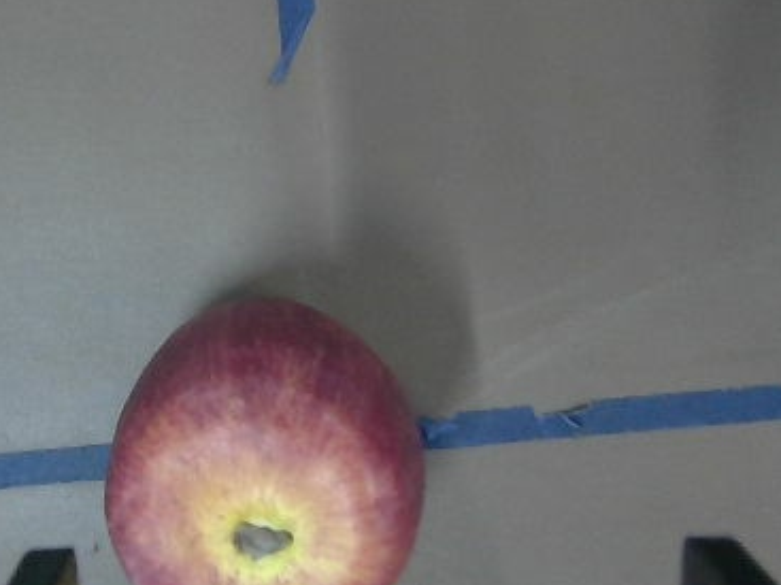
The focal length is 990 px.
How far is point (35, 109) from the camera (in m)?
0.250
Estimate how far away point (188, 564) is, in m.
0.203
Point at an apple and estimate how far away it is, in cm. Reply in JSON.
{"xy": [264, 475], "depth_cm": 19.9}
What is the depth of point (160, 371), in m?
0.215
